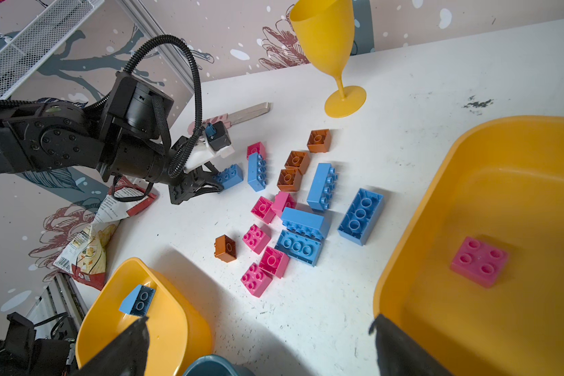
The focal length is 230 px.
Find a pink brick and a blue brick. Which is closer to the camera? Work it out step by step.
Pink brick: at (478, 262), depth ≈ 21.2 cm
Blue brick: at (359, 221), depth ≈ 28.7 cm
Depths: 21.2 < 28.7
Answer: pink brick
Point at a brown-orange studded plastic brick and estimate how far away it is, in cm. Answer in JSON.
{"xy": [318, 144], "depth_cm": 39.0}
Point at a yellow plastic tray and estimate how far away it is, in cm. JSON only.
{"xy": [505, 334], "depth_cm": 19.7}
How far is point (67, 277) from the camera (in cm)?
67.6
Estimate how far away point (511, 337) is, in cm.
19.4
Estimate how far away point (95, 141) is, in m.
0.282
